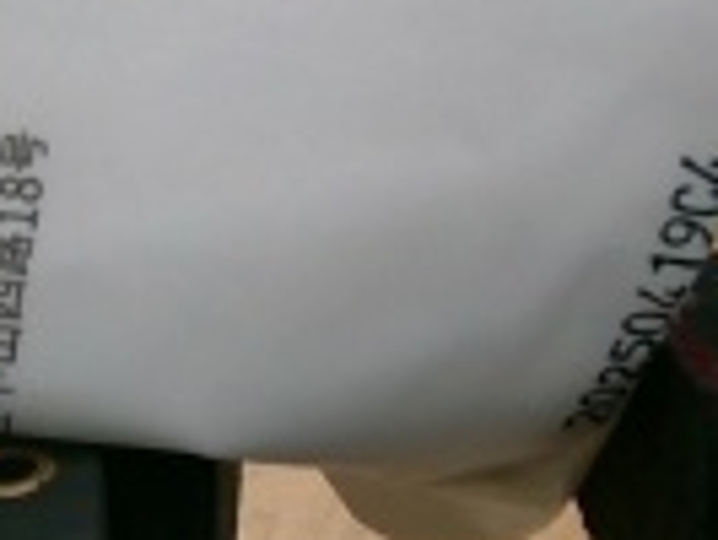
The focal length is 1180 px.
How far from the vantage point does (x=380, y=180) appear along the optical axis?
6.1 centimetres

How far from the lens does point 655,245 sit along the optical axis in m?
0.067

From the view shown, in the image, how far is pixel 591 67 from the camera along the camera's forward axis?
0.062 m

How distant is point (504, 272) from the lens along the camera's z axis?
0.065 m

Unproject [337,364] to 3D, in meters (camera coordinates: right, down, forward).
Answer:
(-0.001, 0.005, 0.064)

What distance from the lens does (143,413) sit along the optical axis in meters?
0.063

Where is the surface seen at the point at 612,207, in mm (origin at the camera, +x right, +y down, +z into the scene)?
(14, -3, 65)

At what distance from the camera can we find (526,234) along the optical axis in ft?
0.210

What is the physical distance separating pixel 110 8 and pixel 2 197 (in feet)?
0.036

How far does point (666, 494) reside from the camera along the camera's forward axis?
78 mm

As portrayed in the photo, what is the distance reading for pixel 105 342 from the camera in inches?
2.39

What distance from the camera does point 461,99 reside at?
2.41 inches

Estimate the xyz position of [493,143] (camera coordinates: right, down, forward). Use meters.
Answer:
(0.007, -0.007, 0.062)

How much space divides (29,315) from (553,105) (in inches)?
1.16

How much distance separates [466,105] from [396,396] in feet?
0.055
